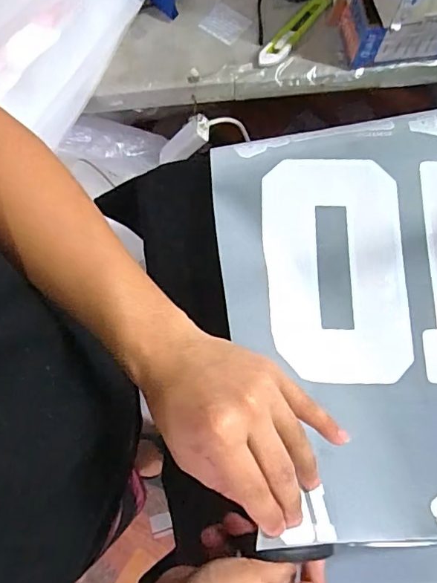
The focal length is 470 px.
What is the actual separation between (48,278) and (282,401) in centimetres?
17.3

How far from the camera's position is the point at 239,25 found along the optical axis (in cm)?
66.7

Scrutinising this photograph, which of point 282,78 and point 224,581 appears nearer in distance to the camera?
point 224,581

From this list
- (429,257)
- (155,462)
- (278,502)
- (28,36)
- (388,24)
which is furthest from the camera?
(155,462)

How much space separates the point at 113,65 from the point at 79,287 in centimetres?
47.7

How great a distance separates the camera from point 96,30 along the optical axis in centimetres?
65.3

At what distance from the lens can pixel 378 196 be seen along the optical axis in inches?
17.51

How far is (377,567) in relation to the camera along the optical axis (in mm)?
370

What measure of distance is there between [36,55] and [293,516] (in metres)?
0.65

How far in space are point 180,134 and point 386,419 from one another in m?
0.54

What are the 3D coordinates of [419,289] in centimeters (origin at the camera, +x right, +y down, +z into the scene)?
(18.9, -0.3, 43.2)

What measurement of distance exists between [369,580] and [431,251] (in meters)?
0.29

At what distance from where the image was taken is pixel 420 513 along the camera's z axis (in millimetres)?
376

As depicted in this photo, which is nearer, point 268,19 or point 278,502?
point 278,502

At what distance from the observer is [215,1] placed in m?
0.69

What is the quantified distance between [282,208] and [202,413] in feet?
0.76

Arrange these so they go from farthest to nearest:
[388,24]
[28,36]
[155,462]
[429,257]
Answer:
[155,462]
[28,36]
[388,24]
[429,257]

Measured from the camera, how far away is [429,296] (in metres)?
0.43

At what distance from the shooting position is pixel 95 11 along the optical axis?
0.64 metres

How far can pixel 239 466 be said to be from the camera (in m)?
0.28

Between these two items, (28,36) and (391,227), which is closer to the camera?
(391,227)

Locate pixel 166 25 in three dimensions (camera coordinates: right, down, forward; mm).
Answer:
(-75, -395, 682)

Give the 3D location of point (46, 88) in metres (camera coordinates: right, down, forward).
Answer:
(-0.242, -0.288, 0.661)
